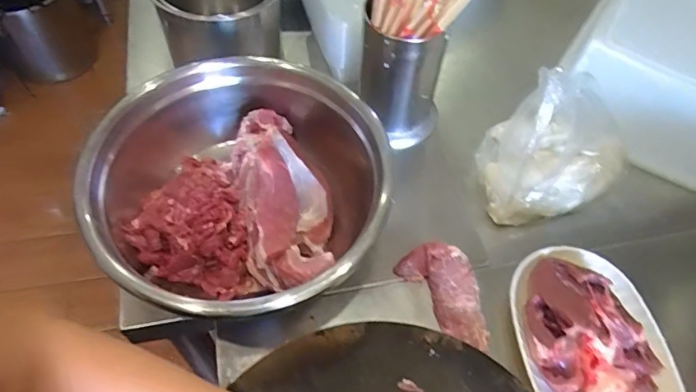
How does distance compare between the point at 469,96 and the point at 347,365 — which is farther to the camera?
the point at 469,96

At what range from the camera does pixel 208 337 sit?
0.53 m

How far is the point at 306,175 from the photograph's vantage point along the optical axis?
50.7 centimetres

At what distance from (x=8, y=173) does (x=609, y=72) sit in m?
1.38

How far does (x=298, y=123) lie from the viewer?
59.9cm

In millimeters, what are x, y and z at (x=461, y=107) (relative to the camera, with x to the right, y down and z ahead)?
(332, -258, 1460)

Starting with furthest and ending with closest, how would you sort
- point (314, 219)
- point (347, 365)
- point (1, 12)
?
point (1, 12), point (314, 219), point (347, 365)

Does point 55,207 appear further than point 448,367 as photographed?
Yes

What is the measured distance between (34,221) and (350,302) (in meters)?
1.10

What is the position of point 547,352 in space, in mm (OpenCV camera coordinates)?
(187, 147, 469)

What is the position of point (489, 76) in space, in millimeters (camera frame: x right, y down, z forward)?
(392, -333, 1393)

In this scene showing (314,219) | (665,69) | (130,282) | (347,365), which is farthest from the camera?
(665,69)

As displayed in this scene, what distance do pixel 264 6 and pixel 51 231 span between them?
1.01 m

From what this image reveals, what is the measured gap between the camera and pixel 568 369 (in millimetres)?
457

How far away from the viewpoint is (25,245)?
1262 mm

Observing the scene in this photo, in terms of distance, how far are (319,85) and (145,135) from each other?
193 millimetres

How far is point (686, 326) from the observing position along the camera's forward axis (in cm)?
55.6

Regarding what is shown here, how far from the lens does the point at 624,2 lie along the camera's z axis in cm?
67.9

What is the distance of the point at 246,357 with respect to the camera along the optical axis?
0.48 meters

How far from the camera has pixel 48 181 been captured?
1.29 metres

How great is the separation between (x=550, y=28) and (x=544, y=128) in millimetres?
879

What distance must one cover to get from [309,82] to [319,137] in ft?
0.32

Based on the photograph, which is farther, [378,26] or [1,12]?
[1,12]
